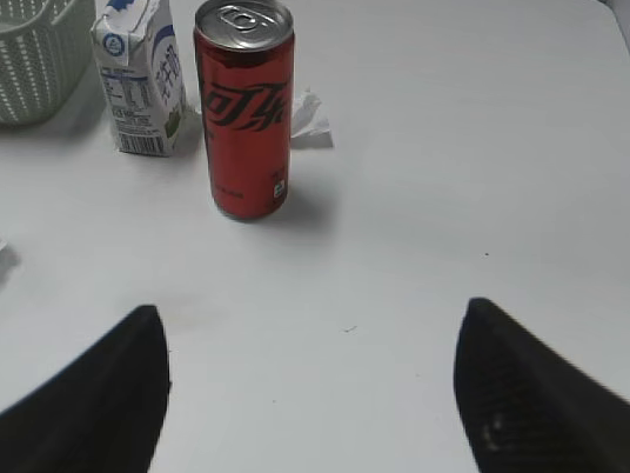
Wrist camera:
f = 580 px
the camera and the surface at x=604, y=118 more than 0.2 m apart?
yes
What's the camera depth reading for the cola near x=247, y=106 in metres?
0.328 m
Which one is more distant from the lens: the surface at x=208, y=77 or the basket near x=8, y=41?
the basket near x=8, y=41
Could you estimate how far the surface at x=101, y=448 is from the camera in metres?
0.087 m
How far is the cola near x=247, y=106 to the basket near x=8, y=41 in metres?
0.168 m
